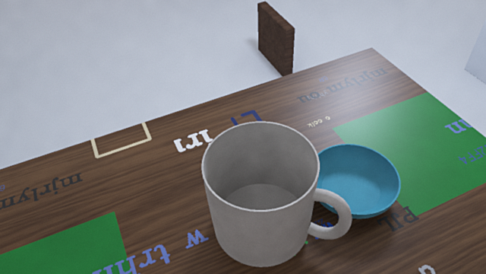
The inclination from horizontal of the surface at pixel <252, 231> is 89 deg.
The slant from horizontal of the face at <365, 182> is 0 deg.
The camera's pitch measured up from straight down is 44 deg.
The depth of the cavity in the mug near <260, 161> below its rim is 8 cm.
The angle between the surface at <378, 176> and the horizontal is 34 deg.
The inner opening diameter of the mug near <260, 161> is 9 cm.
